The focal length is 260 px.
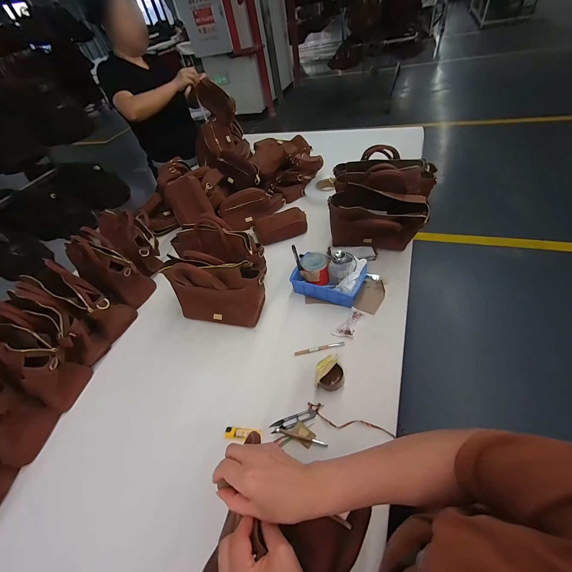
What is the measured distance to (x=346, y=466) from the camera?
0.32 m

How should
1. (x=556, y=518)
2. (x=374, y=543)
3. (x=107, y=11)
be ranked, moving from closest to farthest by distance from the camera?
1. (x=556, y=518)
2. (x=374, y=543)
3. (x=107, y=11)

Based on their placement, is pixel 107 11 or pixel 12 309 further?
pixel 107 11

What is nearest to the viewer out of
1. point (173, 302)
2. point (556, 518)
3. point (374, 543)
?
point (556, 518)

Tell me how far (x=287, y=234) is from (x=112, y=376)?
726 millimetres

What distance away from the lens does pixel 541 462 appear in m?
0.23

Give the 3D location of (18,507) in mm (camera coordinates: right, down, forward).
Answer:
(-576, 477, 570)

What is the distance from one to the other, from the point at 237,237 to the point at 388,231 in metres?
0.45

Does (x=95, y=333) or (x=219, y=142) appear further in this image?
(x=219, y=142)

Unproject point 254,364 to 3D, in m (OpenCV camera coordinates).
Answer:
(-0.085, 0.214, 0.718)

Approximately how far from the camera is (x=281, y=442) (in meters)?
0.55

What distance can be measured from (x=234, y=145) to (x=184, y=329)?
1.08m

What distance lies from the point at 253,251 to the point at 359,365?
0.41 m

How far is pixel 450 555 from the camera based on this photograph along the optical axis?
0.686ft

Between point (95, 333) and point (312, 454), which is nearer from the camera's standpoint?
point (312, 454)

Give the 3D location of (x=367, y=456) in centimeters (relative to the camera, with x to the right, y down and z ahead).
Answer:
(10.0, 21.0, 32.5)

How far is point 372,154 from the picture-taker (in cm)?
87.7

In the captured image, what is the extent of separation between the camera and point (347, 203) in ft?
2.77

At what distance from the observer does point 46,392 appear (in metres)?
0.65

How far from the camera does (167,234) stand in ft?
3.78

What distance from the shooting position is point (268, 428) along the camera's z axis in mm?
589

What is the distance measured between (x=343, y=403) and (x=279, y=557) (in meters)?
0.34

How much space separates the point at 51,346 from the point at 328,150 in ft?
4.30
